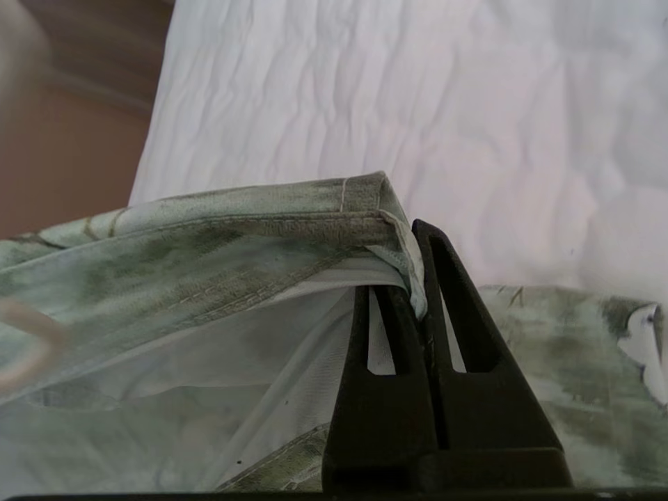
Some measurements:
Point <213, 88> is more remote from the camera than point <584, 37> by 38.5cm.
The depth of point <187, 178> is 61.9cm.
The image puts point <539, 261> at a depth of 22.1cm.
Out of point <536, 337> and point <233, 76>, closest to the camera is point <536, 337>.
Seen from the camera, point <399, 106> lies at a depth of 32.4cm.
